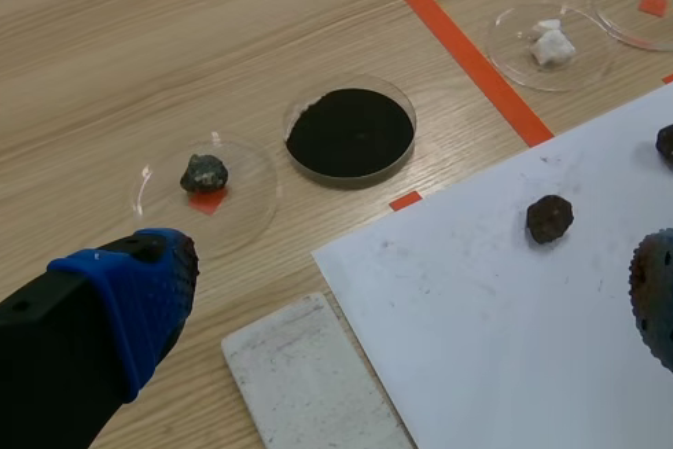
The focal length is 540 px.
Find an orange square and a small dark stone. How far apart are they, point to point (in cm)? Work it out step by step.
Orange square: at (653, 3), depth ≈ 41.3 cm
Small dark stone: at (548, 216), depth ≈ 30.9 cm
Difference across the image ≈ 20.9 cm
Depth difference = 41.3 - 30.9 = 10.4 cm
Distance = √(difference across the image² + depth difference²) = √(20.9² + 10.4²) = 23.3 cm
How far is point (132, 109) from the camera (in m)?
0.383
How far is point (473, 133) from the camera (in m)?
0.360
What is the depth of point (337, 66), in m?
0.394
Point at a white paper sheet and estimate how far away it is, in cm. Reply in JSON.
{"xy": [554, 431], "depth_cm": 27.0}
